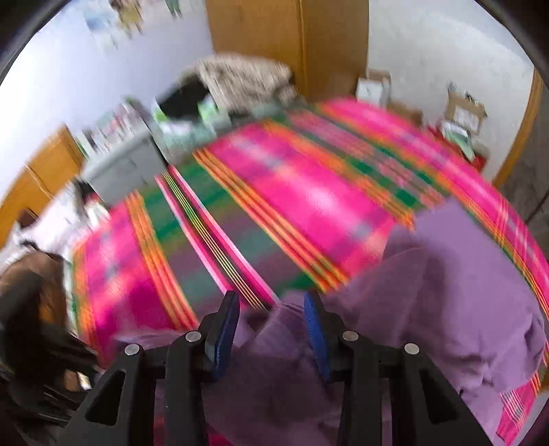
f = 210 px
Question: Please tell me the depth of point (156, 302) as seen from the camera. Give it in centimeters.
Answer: 20.2

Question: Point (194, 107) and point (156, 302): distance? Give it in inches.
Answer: 30.9

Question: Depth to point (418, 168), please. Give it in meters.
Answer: 0.277

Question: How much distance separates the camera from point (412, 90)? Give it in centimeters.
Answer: 73.6

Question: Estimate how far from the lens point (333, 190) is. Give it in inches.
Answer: 10.2

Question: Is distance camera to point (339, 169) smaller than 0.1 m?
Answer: No

